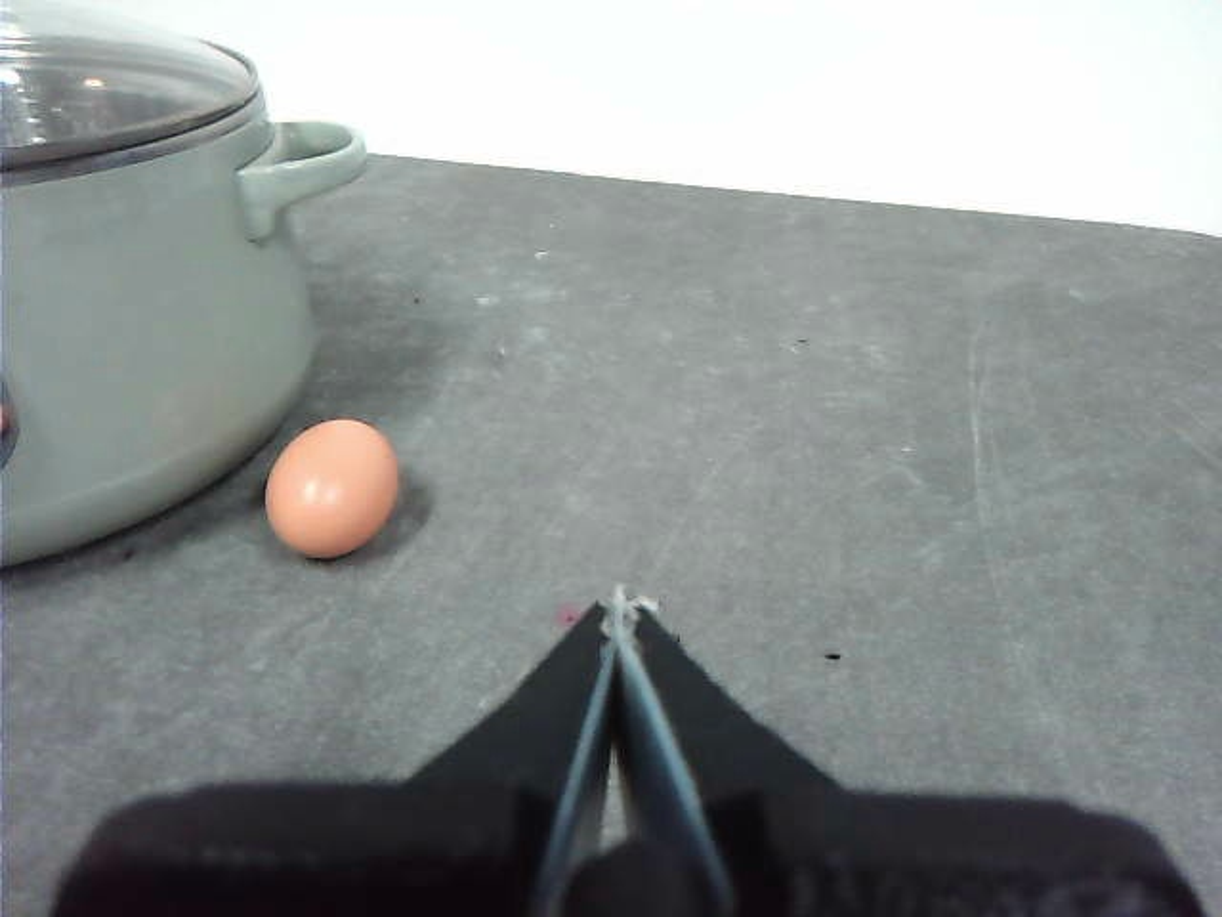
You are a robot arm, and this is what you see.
required jaw opening for the egg: 5.2 centimetres
